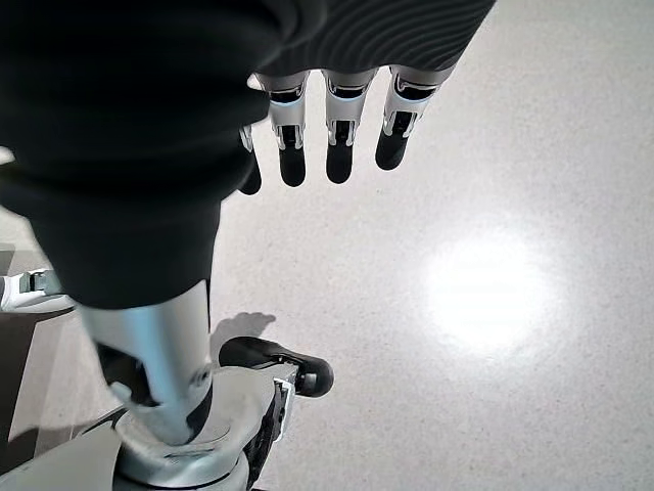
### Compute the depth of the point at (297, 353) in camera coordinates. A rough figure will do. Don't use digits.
fifty-four centimetres

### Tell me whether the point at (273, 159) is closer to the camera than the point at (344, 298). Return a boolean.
false

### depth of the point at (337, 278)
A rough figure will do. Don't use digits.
fifty-seven centimetres

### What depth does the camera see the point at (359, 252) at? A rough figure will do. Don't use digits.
fifty-seven centimetres

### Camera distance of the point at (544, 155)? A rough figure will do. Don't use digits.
fifty-seven centimetres

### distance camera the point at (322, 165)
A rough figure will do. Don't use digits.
sixty-four centimetres

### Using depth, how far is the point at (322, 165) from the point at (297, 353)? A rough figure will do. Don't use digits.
thirty-six centimetres

